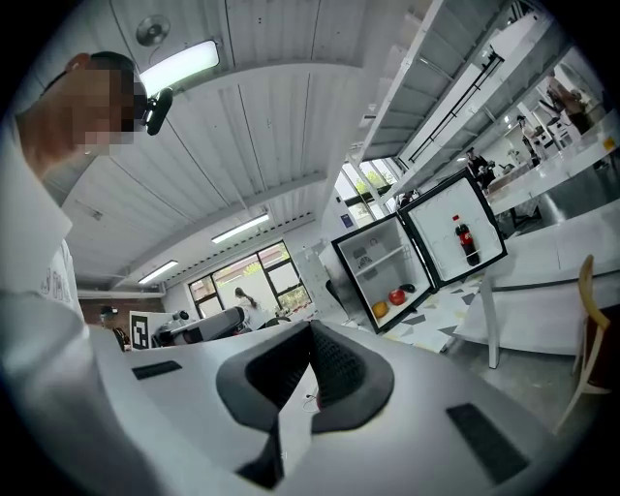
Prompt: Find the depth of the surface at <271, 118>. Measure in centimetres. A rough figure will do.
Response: Looks like 129 cm.

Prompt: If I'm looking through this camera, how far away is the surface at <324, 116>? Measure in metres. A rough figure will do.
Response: About 1.54 m from the camera.

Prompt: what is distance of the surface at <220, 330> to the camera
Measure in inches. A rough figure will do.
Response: Maybe 6 in.

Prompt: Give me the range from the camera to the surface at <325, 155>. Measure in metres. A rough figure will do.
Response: Roughly 2.29 m from the viewpoint.

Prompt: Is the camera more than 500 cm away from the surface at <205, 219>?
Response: No.

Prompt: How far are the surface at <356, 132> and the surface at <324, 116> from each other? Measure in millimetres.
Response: It's about 495 mm.

